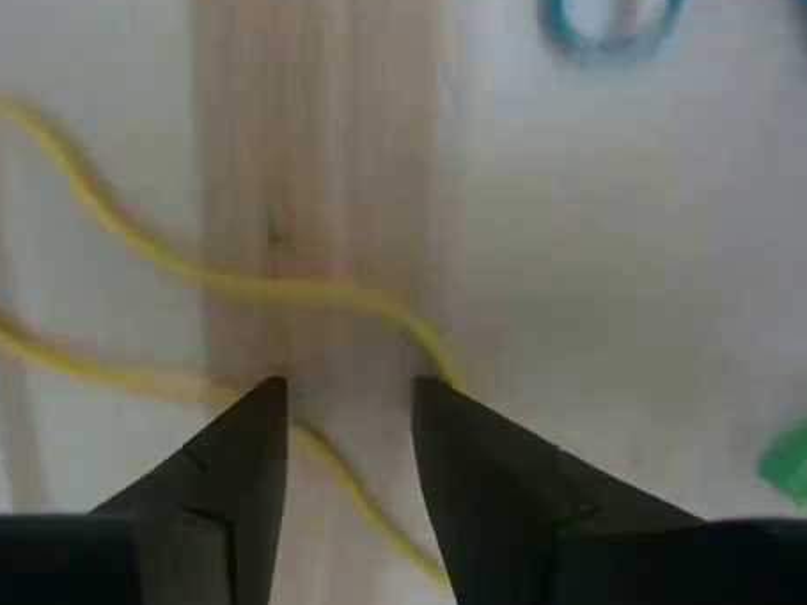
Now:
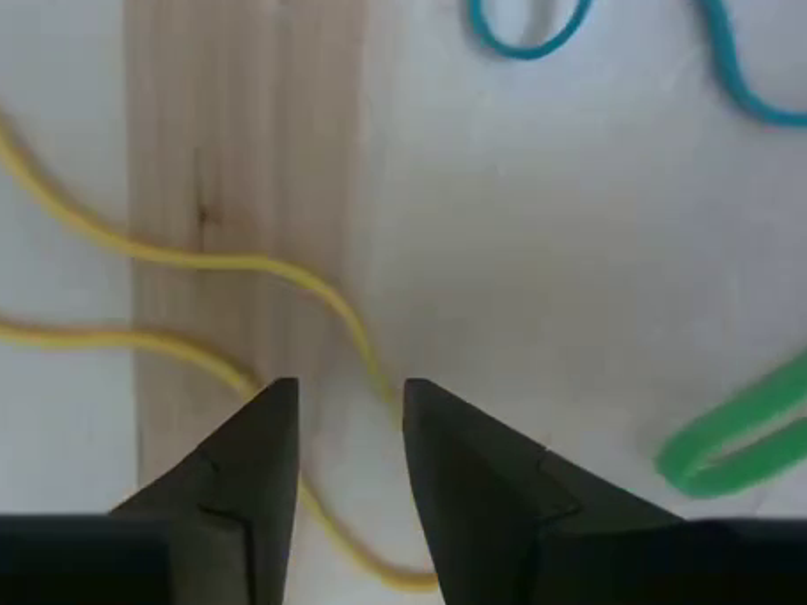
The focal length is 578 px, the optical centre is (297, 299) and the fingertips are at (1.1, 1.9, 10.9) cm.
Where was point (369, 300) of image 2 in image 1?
[446, 322]
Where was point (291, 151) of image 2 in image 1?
[362, 172]
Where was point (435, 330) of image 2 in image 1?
[514, 349]
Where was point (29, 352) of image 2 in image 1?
[100, 385]
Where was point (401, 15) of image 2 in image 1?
[475, 21]
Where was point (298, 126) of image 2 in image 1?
[369, 146]
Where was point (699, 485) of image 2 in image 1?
out of view
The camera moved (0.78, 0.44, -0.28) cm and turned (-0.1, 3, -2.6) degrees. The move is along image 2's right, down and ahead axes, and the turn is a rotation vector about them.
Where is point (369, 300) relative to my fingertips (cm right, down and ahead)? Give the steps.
In image 1: (446, 322)
Lens distortion: small
Corrected for the turn = (446, 322) rotated by (0.1, -3, 2.6) degrees = (413, 327)
Disparity in x = 413 − 369 = 44 px
Pixels from centre = 413 − 297 = 116 px
Depth = (focal length × move right − pixels from centre × move ahead) / disparity = (578 × 0.78 − 116 × (-0.28)) / 44 = (450.84 − (-32.48)) / 44 = 483.32 / 44 = 11.0 cm
Right of the camera = (x − centre x) × depth / focal length = (369 − 297) × 11.0 / 578 = 1.4 cm
Down from the camera = (y − centre y) × depth / focal length = (300 − 299) × 11.0 / 578 = 0.0 cm
From the fingertips = (right, down, depth) − fingertips = (1.4, 0.0, 11.0) − (1.1, 1.9, 10.9) = (0.3, -1.9, 0.1) cm
If I closed now, would that point be between the fingertips? maybe
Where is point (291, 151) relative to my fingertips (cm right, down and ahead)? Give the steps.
In image 1: (362, 172)
Lens distortion: small
Corrected for the turn = (362, 172) rotated by (0.1, -3, 2.6) degrees = (337, 174)
Disparity in x = 337 − 291 = 46 px
Pixels from centre = 337 − 297 = 40 px
Depth = (focal length × move right − pixels from centre × move ahead) / disparity = (578 × 0.78 − 40 × (-0.28)) / 46 = (450.84 − (-11.2)) / 46 = 462.04 / 46 = 10.0 cm
Right of the camera = (x − centre x) × depth / focal length = (291 − 297) × 10.0 / 578 = -0.1 cm
Down from the camera = (y − centre y) × depth / focal length = (151 − 299) × 10.0 / 578 = -2.6 cm
From the fingertips = (right, down, depth) − fingertips = (-0.1, -2.6, 10.0) − (1.1, 1.9, 10.9) = (-1.2, -4.5, -0.9) cm
If I closed now, would that point be between the fingertips? no
